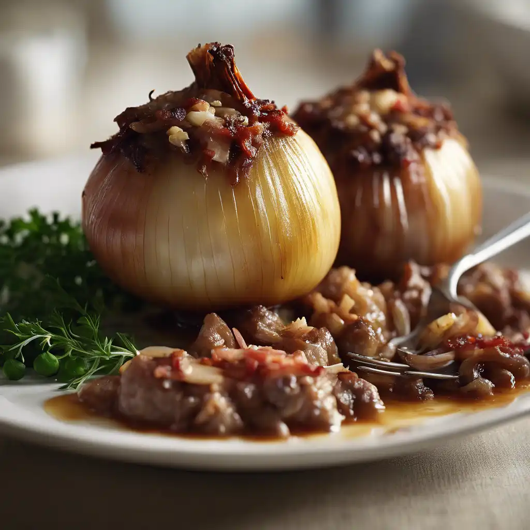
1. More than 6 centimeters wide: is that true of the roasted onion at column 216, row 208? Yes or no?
Yes.
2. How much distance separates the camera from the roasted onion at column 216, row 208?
About 35.7 centimeters.
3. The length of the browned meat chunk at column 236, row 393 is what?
About 8.3 centimeters.
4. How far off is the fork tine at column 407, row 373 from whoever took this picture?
About 35.6 centimeters.
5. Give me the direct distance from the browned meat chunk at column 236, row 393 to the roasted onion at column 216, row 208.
About 6.3 centimeters.
